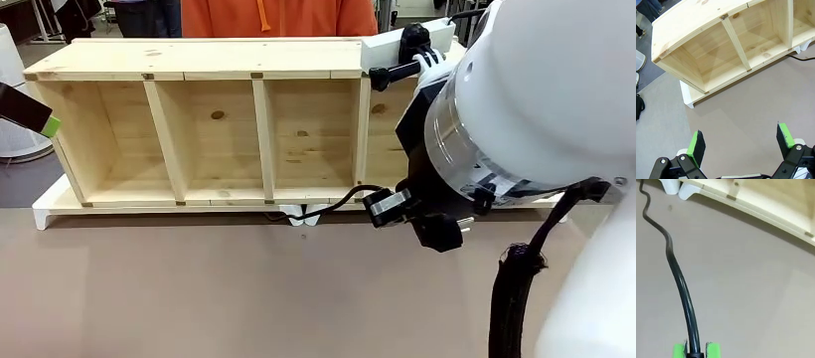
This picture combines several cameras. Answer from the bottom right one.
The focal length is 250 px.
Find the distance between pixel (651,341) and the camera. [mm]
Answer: roughly 417 mm
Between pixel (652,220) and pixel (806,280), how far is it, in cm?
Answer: roughly 37.6 cm
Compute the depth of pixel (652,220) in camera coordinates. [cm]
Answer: roughly 50.6 cm
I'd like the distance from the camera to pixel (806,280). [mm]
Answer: roughly 559 mm
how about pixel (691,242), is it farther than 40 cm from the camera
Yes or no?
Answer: yes
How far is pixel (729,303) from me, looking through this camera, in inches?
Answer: roughly 19.1 in
